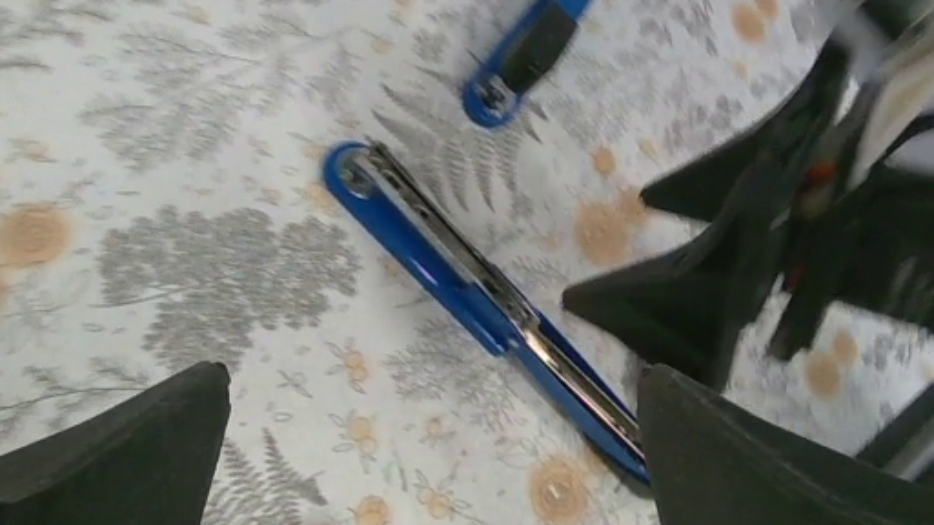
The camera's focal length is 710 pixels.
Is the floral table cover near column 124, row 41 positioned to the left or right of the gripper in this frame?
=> Left
